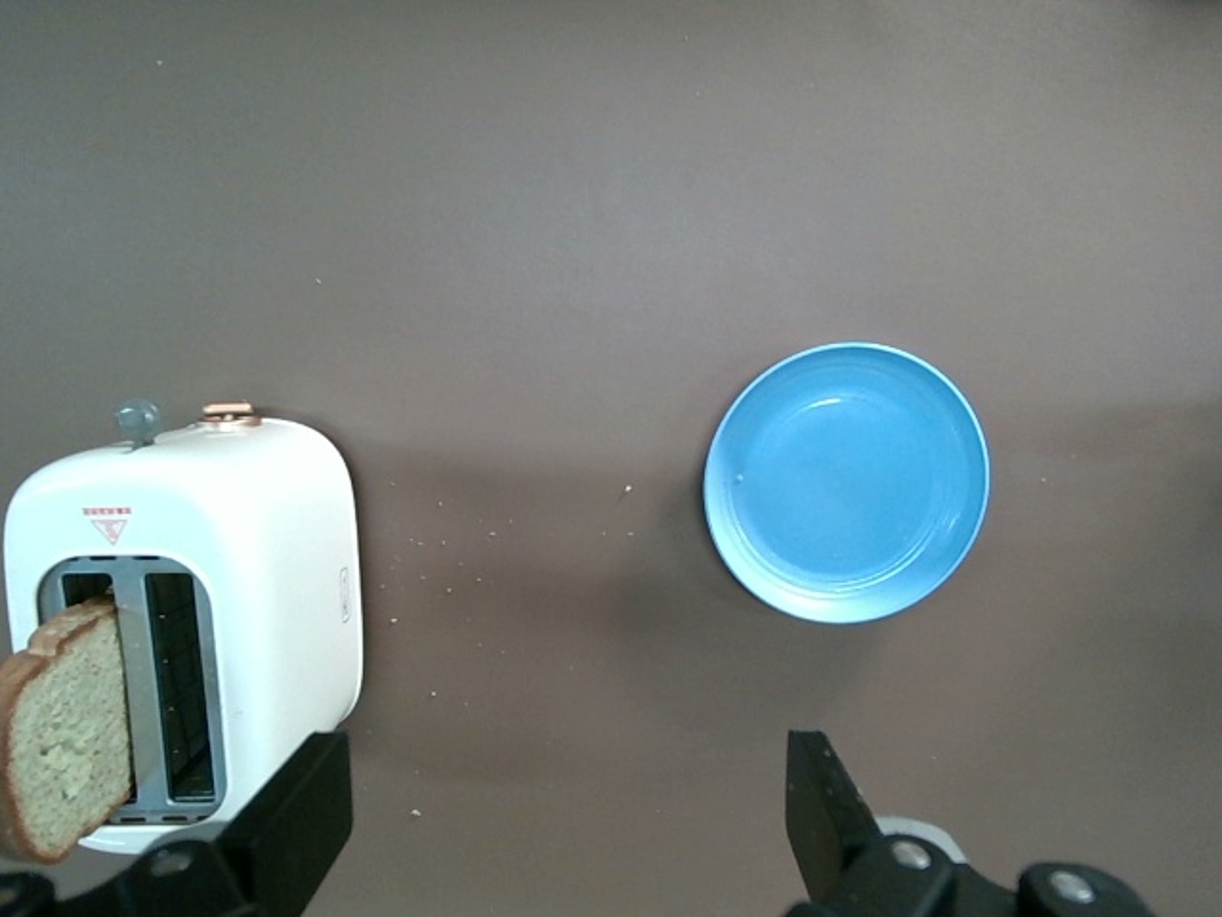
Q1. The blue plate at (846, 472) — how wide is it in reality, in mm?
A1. roughly 196 mm

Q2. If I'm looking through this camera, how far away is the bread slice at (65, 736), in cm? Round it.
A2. roughly 35 cm

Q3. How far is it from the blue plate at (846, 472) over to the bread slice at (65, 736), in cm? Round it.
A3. roughly 48 cm

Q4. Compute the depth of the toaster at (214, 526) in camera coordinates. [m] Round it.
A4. roughly 0.37 m

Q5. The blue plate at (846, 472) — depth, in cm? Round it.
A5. roughly 53 cm

